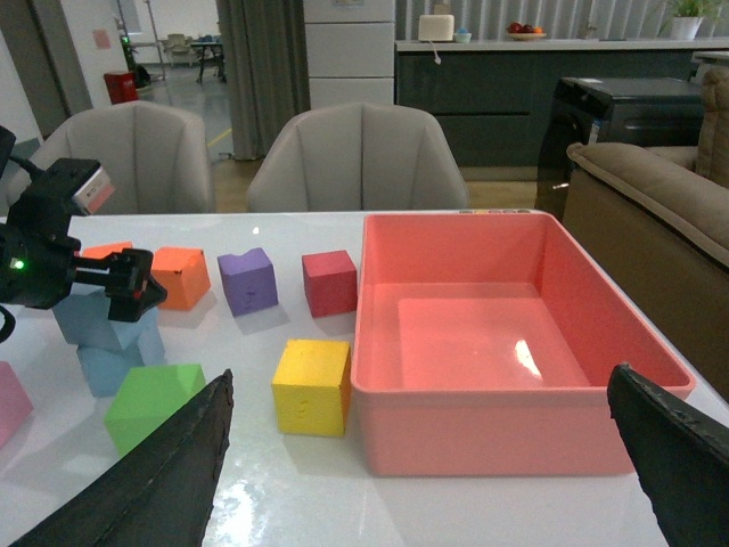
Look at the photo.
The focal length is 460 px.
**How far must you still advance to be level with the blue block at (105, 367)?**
261 millimeters more.

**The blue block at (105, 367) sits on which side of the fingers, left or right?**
Looks like left.

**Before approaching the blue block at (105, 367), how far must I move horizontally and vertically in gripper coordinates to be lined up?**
Shift 263 millimeters left and 226 millimeters down.

